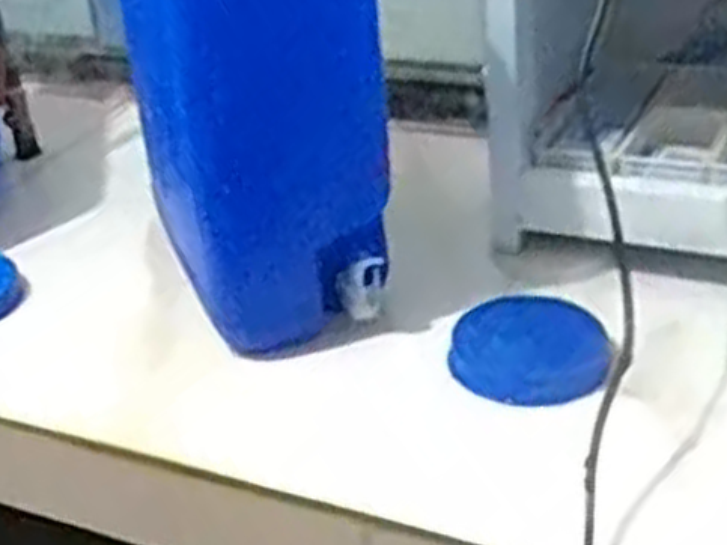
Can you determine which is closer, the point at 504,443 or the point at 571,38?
the point at 504,443

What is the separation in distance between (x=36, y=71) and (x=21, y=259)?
0.591 metres

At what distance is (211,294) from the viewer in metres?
0.998

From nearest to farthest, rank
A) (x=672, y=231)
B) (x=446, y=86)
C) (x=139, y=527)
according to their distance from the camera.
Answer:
(x=139, y=527) < (x=672, y=231) < (x=446, y=86)

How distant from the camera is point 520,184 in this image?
41.46 inches

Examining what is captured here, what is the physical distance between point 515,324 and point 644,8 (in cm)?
36.7

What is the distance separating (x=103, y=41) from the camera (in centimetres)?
150.1

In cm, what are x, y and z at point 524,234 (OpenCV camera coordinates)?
(14.4, -3.5, 106.0)

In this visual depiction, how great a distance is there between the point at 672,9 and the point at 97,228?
602 mm

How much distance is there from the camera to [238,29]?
2.940ft

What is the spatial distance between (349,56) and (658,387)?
342 mm

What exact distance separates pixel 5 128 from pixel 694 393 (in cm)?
88.6

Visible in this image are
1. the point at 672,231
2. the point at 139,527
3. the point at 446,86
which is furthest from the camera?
the point at 446,86

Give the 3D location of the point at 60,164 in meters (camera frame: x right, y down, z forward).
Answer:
(-0.345, -0.123, 1.317)

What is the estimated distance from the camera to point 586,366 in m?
0.899

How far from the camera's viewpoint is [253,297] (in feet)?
3.237

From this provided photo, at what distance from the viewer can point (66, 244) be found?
45.95 inches

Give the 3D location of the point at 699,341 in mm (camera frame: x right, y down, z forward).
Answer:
(262, 53, 938)

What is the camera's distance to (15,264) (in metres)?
1.110

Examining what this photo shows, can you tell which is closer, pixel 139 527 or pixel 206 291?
pixel 139 527

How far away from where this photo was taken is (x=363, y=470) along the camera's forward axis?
3.129 feet

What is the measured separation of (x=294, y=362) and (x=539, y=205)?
0.261m

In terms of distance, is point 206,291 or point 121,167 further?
point 121,167
